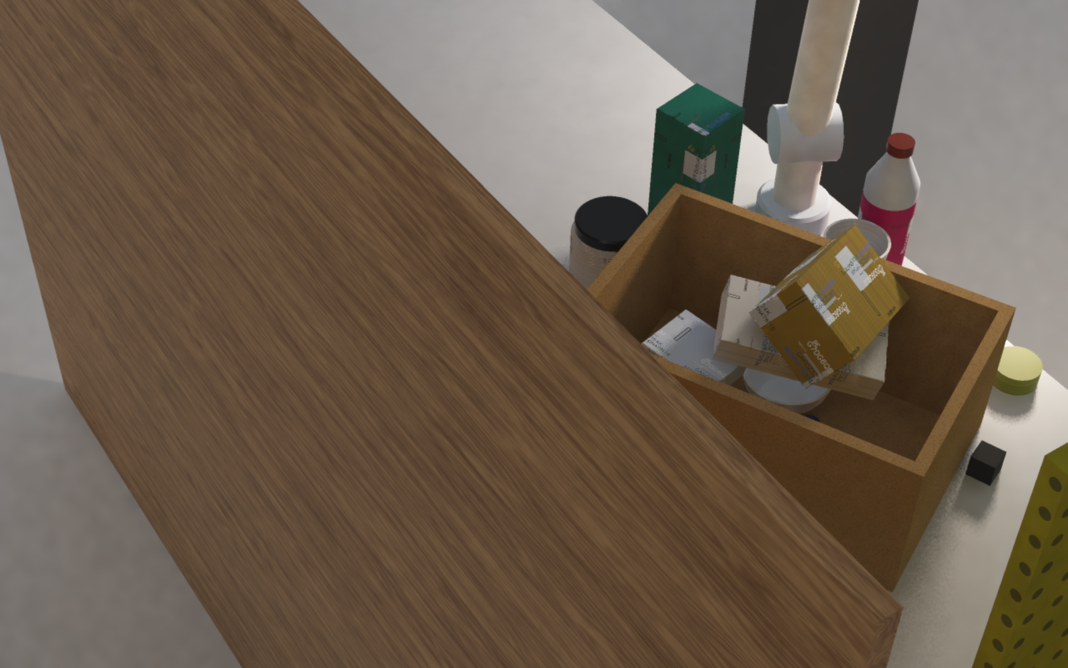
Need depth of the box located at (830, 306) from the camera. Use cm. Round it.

Maybe 160 cm.

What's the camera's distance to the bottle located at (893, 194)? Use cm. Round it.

186 cm from the camera.

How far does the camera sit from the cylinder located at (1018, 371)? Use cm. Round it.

Depth: 181 cm.

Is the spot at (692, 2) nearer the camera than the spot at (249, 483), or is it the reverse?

It's the spot at (249, 483).

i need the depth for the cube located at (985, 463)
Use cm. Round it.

Around 171 cm.

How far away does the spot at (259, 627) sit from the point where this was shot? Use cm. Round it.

That's 245 cm.

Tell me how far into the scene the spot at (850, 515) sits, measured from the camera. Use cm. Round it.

Somewhere near 159 cm.

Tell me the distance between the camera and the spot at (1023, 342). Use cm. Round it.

I'd say 325 cm.

